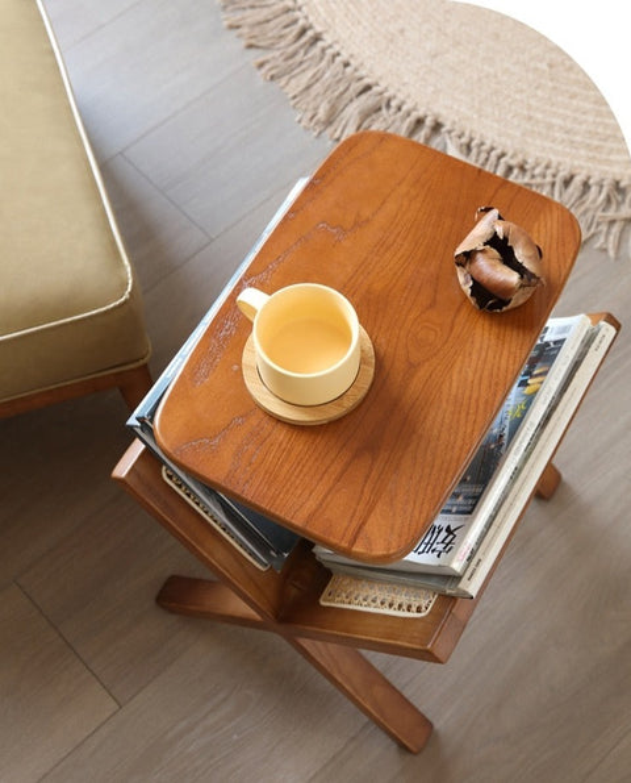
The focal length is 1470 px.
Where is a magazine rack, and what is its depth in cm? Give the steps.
Position in the image: (383, 438)
Endpoints: (278, 633), (441, 154)
Span in the image = √((441 - 278)² + (633 - 154)²) = 506 px
Real span ≈ 41.9 cm
Distance = focal length × real span / span in the image = 1470 × 41.9 / 506 = 121.7 cm
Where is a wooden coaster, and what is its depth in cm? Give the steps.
Position in the image: (310, 409)
Endpoints: (251, 394), (370, 384)
Span in the image = √((370 - 251)² + (394 - 384)²) = 119 px
Real span ≈ 9.5 cm
Distance = focal length × real span / span in the image = 1470 × 9.5 / 119 = 117.4 cm
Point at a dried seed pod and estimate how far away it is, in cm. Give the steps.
Position in the image: (498, 263)
Endpoints: (487, 207), (506, 309)
Span in the image = √((506 - 487)² + (309 - 207)²) = 104 px
Real span ≈ 8.4 cm
Distance = focal length × real span / span in the image = 1470 × 8.4 / 104 = 118.7 cm
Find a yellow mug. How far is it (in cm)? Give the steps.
Position in the image: (304, 341)
Endpoints: (257, 288), (338, 396)
Span in the image = √((338 - 257)² + (396 - 288)²) = 135 px
Real span ≈ 10.8 cm
Distance = focal length × real span / span in the image = 1470 × 10.8 / 135 = 117.6 cm
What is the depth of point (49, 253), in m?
1.446
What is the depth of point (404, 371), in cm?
119.7
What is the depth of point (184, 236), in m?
1.903
